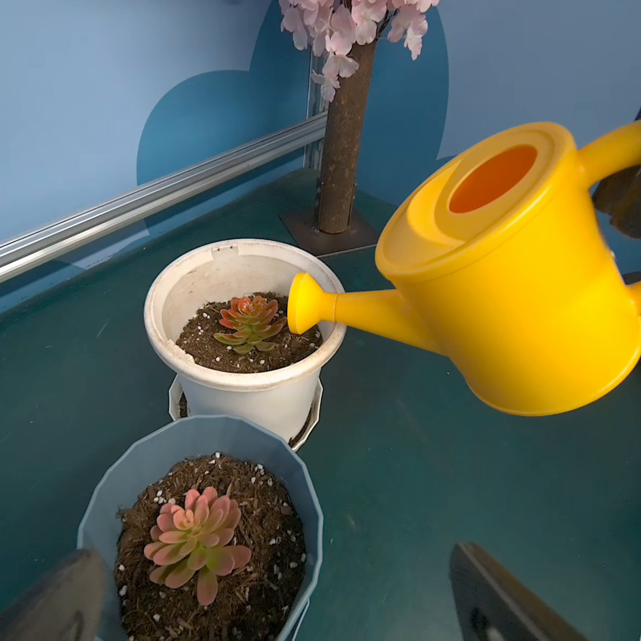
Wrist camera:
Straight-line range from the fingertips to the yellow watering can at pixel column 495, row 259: 13.9 centimeters.
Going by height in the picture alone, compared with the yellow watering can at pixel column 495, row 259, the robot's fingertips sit lower.
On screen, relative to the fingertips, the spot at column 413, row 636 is lower.
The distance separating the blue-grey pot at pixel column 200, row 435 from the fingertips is 17.0 centimeters.
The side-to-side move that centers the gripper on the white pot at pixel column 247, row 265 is 3.0 centimeters to the left.
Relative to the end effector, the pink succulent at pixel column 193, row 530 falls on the left.
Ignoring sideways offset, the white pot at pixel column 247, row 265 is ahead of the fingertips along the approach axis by 28.0 centimeters.
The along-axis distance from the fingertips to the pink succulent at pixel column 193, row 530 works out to 8.7 centimeters.
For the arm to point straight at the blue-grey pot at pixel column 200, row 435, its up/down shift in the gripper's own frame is 8.2 centimeters down.
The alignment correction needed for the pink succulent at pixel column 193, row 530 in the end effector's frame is 5.2 centimeters to the left and 10.8 centimeters down.
